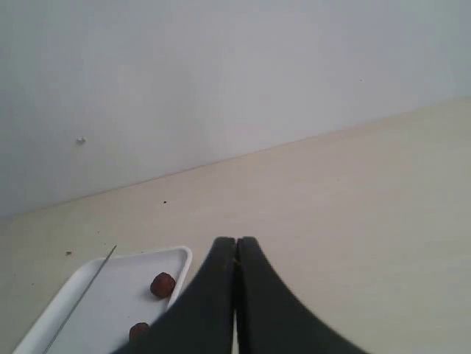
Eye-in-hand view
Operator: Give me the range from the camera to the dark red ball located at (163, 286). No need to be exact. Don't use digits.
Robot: sixteen inches
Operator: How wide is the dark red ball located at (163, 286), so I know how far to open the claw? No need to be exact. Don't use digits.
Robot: one inch
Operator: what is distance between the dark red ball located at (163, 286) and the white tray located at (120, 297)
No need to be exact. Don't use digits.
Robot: three inches
